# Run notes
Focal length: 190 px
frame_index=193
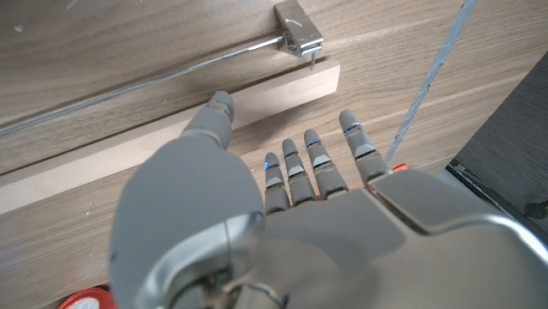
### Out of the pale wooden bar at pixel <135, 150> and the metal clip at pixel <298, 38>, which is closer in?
The metal clip.

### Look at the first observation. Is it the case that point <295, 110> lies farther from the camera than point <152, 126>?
Yes.

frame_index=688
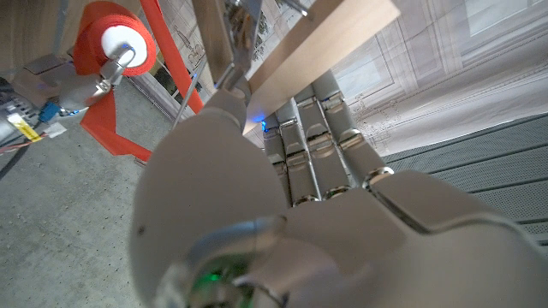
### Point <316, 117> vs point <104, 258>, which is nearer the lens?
Point <316, 117>.

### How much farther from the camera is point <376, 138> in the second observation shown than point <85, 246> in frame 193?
43.0 cm.

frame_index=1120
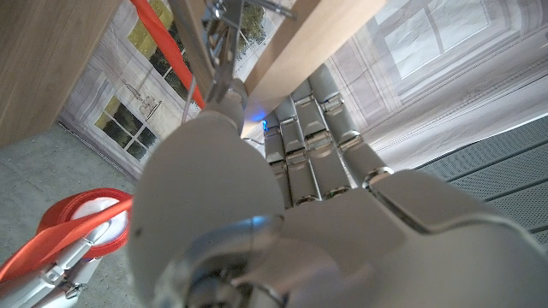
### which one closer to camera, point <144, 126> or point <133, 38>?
Point <133, 38>.

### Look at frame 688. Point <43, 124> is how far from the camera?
Around 27.5 cm.

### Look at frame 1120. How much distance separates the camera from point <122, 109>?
Around 66.9 cm.

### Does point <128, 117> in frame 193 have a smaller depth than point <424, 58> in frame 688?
Yes.

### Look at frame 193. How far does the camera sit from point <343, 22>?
Around 16.6 cm.

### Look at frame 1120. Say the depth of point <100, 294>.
Around 65.5 cm.

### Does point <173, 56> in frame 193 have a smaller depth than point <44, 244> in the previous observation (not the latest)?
Yes.

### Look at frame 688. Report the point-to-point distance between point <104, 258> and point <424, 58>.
Around 111.9 cm.

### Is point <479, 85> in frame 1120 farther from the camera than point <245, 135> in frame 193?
Yes.

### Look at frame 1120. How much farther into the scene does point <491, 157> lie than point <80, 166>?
Around 32.3 cm.

